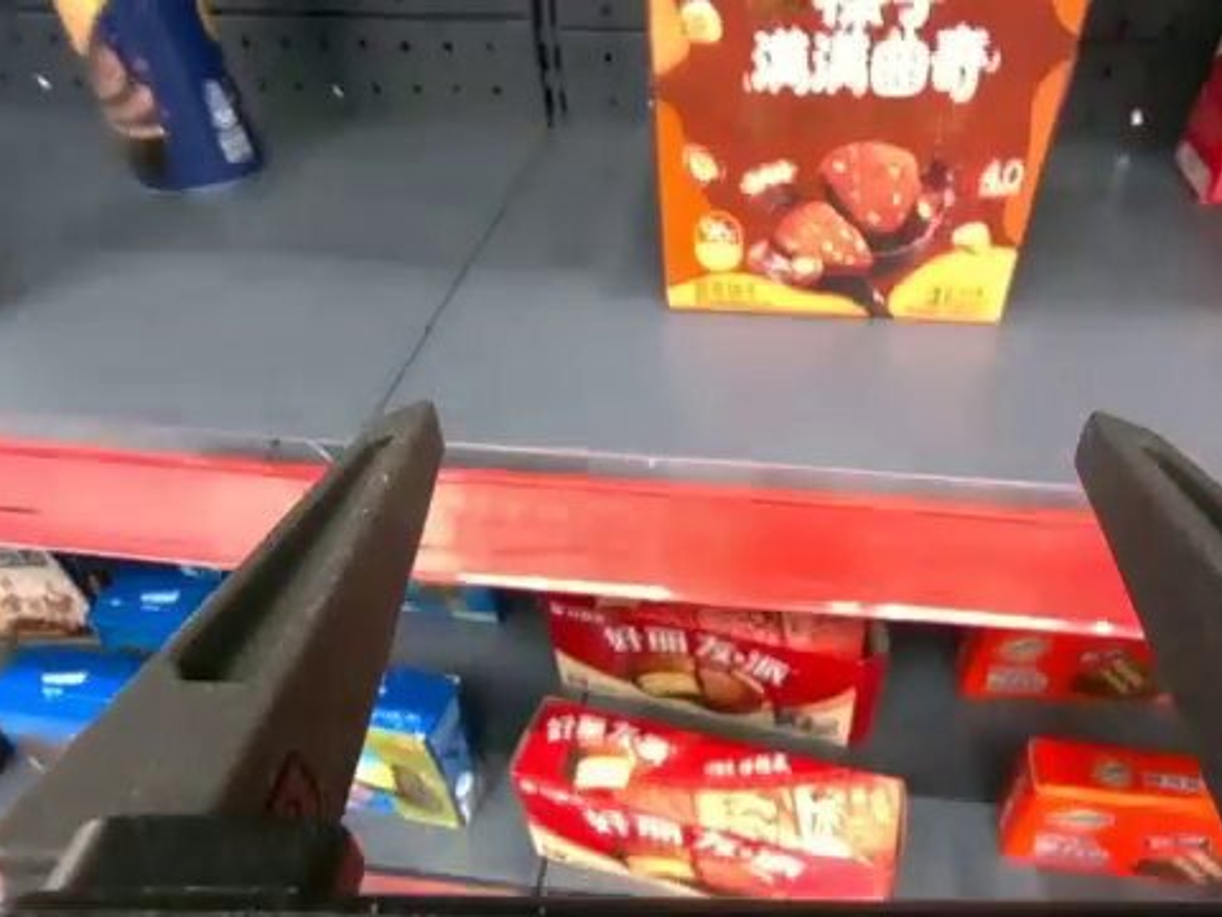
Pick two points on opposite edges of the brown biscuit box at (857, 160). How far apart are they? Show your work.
Actual size: about 13.2 cm
Edges: (660, 160), (1042, 160)
Apparent size = 1042 - 660 = 382 px
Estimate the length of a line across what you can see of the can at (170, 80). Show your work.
Actual size: about 5.9 cm
Edges: (102, 108), (223, 60)
Apparent size = sqrt((223 - 102)^2 + (108 - 60)^2) = 130 px
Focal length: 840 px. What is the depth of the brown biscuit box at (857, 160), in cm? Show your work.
Depth = focal length * actual size / apparent size = 840 * 13.2 / 382 = 29.0 cm
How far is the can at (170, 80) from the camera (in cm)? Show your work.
Depth = focal length * actual size / apparent size = 840 * 5.9 / 130 = 38.1 cm
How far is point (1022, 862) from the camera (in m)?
0.572
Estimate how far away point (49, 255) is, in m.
0.379
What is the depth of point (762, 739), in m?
0.644
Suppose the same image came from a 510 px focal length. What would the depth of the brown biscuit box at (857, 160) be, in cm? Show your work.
Depth = focal length * actual size / apparent size = 510 * 13.2 / 382 = 17.6 cm
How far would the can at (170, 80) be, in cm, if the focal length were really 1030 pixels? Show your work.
Depth = focal length * actual size / apparent size = 1030 * 5.9 / 130 = 46.7 cm
